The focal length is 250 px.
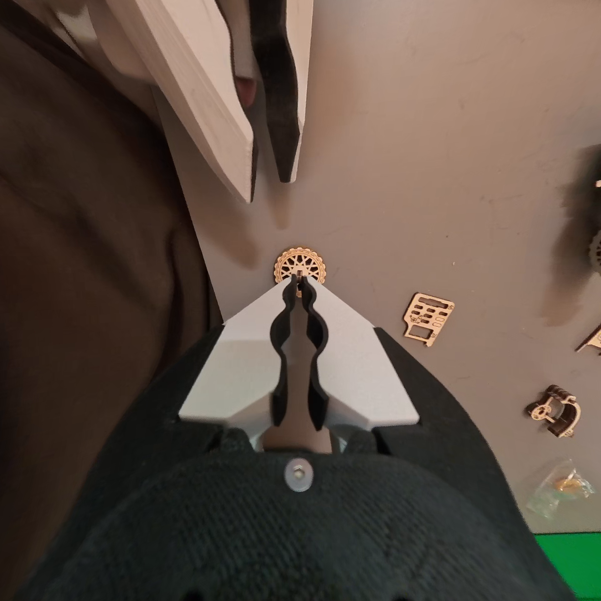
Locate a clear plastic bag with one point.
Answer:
(559, 494)

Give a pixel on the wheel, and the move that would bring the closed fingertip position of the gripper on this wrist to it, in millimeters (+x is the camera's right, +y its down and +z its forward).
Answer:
[299,264], offset (-1, -9, 12)

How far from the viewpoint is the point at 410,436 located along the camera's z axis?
60 millimetres

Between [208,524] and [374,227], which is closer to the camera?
[208,524]

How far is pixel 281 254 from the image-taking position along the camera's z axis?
16.8 cm

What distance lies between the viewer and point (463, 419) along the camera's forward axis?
0.210 feet

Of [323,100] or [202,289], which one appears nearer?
[323,100]

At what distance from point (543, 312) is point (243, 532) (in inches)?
8.76

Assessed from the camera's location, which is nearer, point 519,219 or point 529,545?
point 529,545

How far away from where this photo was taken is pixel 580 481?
0.775 feet

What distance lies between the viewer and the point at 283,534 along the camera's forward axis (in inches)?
1.67

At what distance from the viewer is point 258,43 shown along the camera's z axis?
91 millimetres

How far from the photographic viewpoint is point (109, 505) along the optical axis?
0.049m

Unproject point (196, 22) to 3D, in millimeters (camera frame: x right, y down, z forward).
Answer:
(-27, -72, 65)

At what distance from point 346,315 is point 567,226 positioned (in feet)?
0.519

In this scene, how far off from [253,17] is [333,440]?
0.766 ft

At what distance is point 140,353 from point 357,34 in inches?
8.91

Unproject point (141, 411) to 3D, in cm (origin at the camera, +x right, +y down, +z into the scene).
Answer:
(-4.1, 2.9, 6.5)

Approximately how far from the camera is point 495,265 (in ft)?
0.534

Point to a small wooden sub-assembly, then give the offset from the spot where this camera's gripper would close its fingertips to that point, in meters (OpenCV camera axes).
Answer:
(553,409), offset (0.208, 0.104, 0.055)
